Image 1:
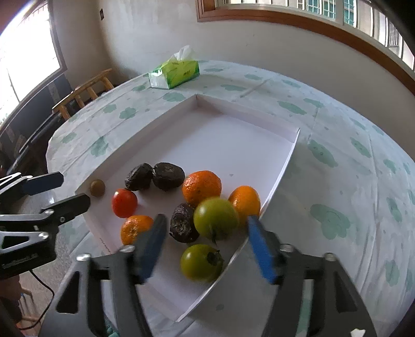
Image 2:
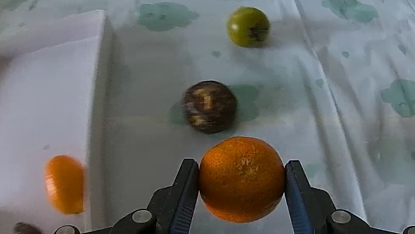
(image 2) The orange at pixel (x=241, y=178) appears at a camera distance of 10.6 centimetres.
